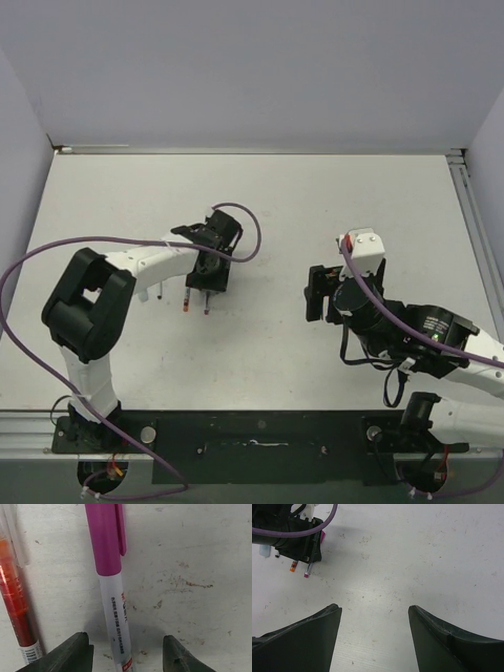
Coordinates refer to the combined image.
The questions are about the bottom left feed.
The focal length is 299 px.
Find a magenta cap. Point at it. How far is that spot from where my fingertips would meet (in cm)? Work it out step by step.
Where the fingertips would meet: pixel (124, 639), depth ≈ 14.9 cm
Magenta cap: pixel (104, 529), depth ≈ 11.8 cm
Ahead = object depth − fingertip depth = 11.8 − 14.9 = -3.1 cm
Right of the fingertips ≈ -0.7 cm
Down from the fingertips ≈ -4.7 cm
Straight-line distance = √(ahead² + right² + down²) = √((-3.1)² + (-0.7)² + (-4.7)²) = 5.7 cm
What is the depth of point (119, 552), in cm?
12.9
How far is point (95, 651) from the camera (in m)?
0.16
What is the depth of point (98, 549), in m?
0.12
